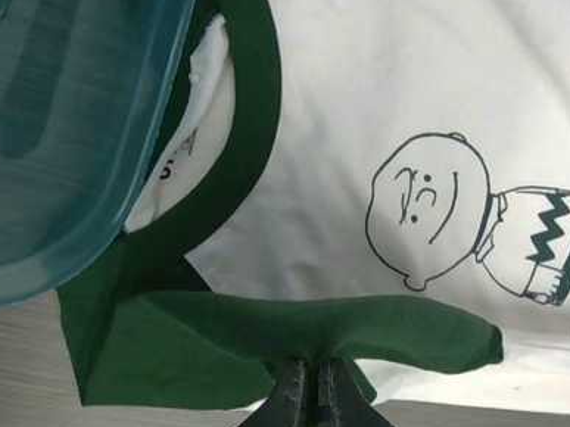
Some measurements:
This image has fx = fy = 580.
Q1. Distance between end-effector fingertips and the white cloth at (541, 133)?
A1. Approximately 29.7 cm.

